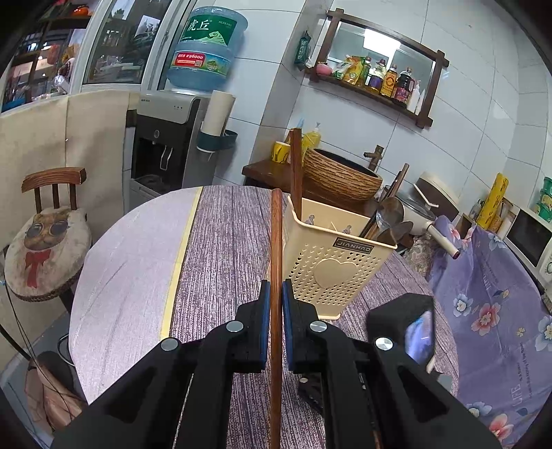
<question>Identify the one closer to the camera: the spot at pixel [145, 309] or the spot at pixel [116, 168].
A. the spot at pixel [116, 168]
B. the spot at pixel [145, 309]</question>
<answer>B.</answer>
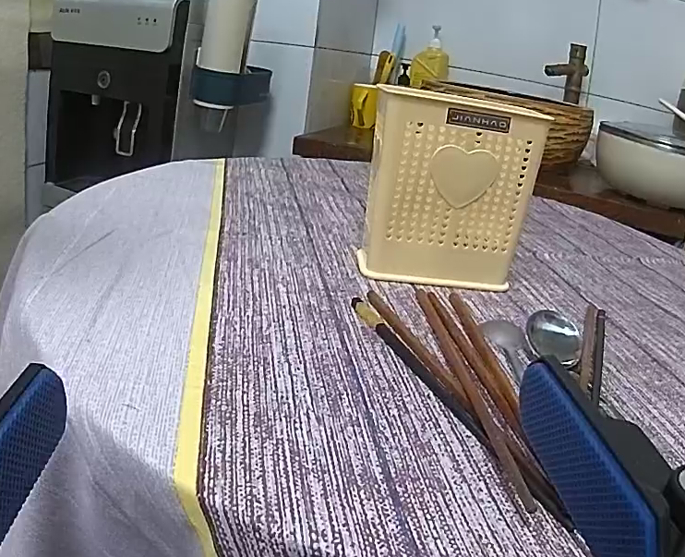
<question>Identify the one closer to the camera: the spot at pixel [174, 514] or the spot at pixel [536, 477].
A. the spot at pixel [536, 477]
B. the spot at pixel [174, 514]</question>
<answer>B.</answer>
